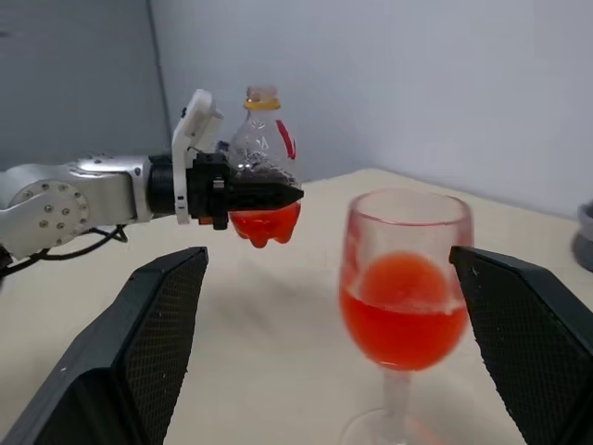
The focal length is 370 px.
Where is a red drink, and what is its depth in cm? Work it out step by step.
Position in the image: (260, 227)
Opposite edges: (238, 231), (295, 222)
Apparent size = sqrt((295 - 238)^2 + (231 - 222)^2) = 58 px
True size: about 5.4 cm
Distance from the camera = focal length * true size / apparent size = 370 * 5.4 / 58 = 34.4 cm
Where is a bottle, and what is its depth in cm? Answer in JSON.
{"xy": [262, 150], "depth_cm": 30.8}
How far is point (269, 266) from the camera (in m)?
0.485
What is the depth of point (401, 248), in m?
0.164
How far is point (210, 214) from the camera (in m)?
0.309
